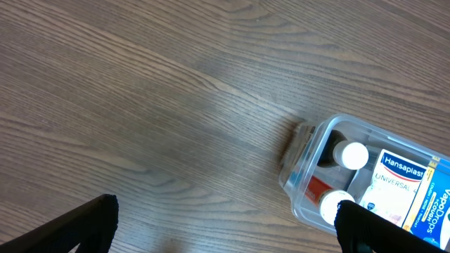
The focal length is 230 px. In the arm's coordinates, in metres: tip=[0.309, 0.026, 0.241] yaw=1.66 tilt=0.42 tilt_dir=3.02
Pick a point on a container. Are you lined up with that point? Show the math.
Container: at (349, 180)
Going straight down, the gripper lands at: (210, 141)
Gap right in the image ≈ 0.223 m
Gap up in the image ≈ -0.064 m
Image right, in the arm's axes = (cos(yaw), sin(yaw)) = (cos(1.66), sin(1.66)) = (-0.089, 0.996)
Image up, in the arm's axes = (-sin(yaw), cos(yaw)) = (-0.996, -0.089)
Move = gap right × image right + gap up × image up = 0.223 × (-0.089, 0.996) + (-0.064) × (-0.996, -0.089) = (0.044, 0.228) m
Goal = tip + move = (0.309, 0.026) + (0.044, 0.228) = (0.353, 0.254) m
Distance to move = √(0.044² + 0.228²) = 0.232 m
Lined up (within 0.02 m)? 0.232 ≥ 0.02, so no
